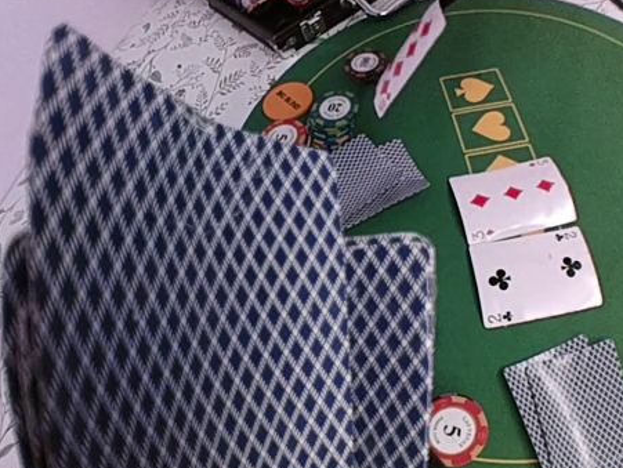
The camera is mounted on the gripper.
**distance pixel <553, 83> and pixel <362, 129>
Measure in millimeters. Answer in a sentence.**
It comes to 177 millimeters.

**How far apart, point to point, are pixel <375, 456> and pixel <591, 467>, in millimeters? Tell me briefly.**
approx 241 millimeters

**I need to know: is pixel <375, 456> over 50 millimeters from the camera? Yes or no?**
yes

**What's the range from the camera to pixel <362, 129>, in millimeters? Tell me briefly.**
About 394 millimeters from the camera.

**At what distance from the camera does pixel <463, 256> appear, in millimeters? Answer in a sentence.**
It's about 316 millimeters away.

**camera to pixel <591, 467> longer than camera to pixel <391, 167>? Yes or no?**
no

